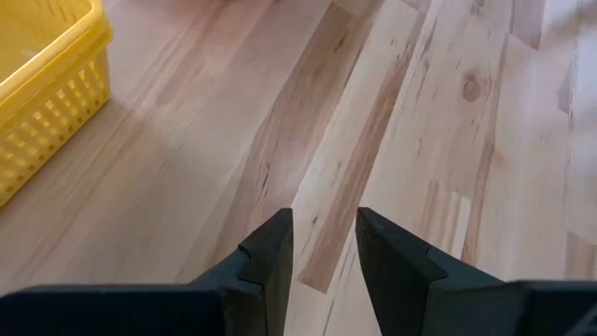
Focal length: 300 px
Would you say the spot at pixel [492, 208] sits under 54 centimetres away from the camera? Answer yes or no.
yes
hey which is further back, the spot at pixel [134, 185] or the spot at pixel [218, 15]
spot at pixel [218, 15]
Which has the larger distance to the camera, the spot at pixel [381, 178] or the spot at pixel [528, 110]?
spot at pixel [528, 110]
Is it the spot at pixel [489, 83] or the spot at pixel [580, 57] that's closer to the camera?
spot at pixel [489, 83]
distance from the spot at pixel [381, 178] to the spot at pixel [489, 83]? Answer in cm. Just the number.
17
